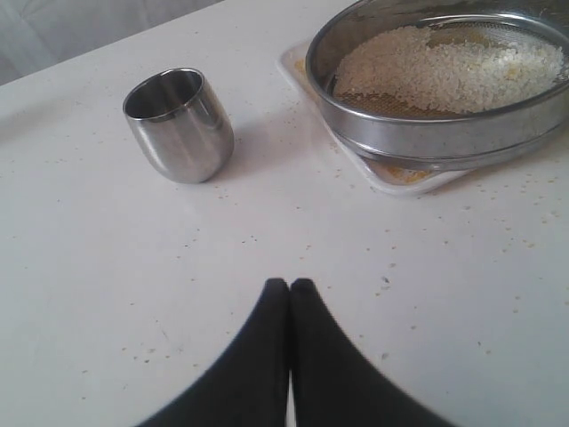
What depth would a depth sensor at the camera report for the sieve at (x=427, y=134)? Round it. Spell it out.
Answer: twenty-seven centimetres
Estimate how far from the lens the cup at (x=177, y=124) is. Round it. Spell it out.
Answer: thirty-two centimetres
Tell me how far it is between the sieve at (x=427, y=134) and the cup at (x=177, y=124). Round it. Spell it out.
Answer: seventeen centimetres
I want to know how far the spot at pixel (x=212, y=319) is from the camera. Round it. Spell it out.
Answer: twenty-eight centimetres
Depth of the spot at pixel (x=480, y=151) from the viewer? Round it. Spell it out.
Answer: twenty-seven centimetres
